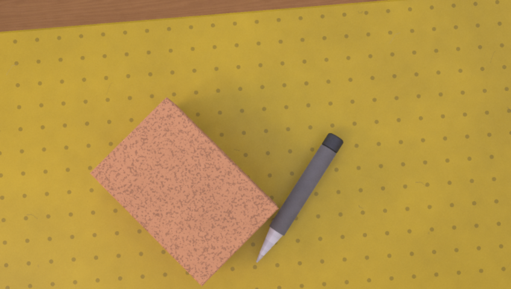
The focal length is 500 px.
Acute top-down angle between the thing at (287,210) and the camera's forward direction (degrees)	32°
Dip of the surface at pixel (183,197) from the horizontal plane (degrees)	0°
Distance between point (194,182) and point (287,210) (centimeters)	8 cm
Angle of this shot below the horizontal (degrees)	87°
